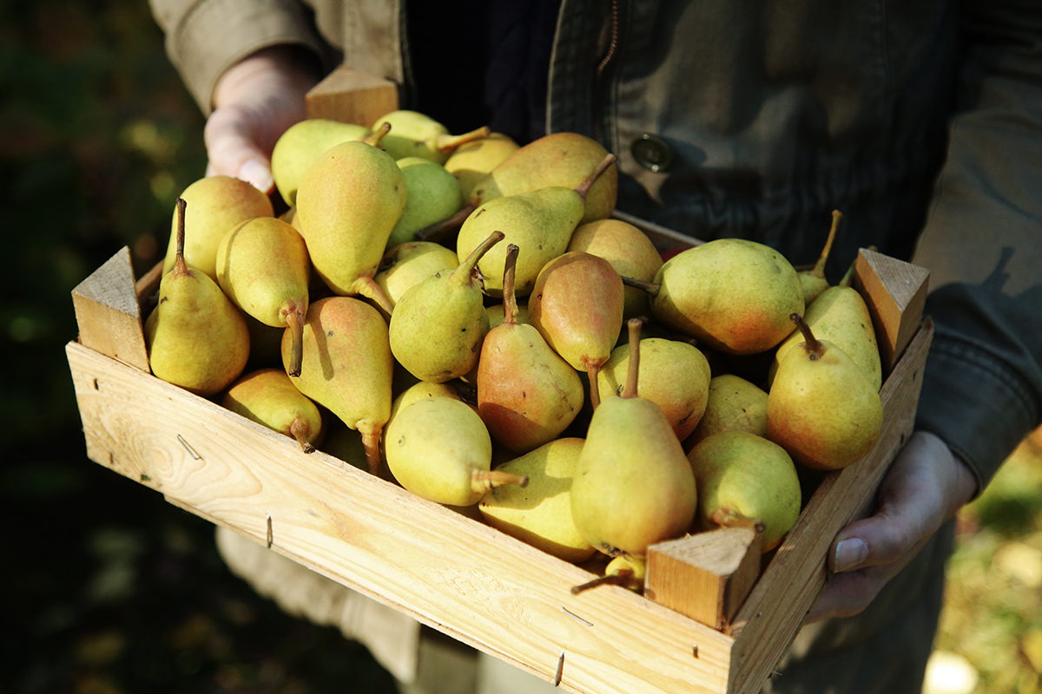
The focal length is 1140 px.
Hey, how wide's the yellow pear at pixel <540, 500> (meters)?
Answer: 0.052 meters.
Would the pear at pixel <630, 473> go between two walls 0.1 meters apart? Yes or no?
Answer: Yes.
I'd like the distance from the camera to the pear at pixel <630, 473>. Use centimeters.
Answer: 52.5 centimeters.
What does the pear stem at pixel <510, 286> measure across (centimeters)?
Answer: 0.5 centimeters.
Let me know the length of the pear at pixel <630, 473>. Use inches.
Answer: 4.3 inches.
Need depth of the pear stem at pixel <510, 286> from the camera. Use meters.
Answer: 0.597 meters.
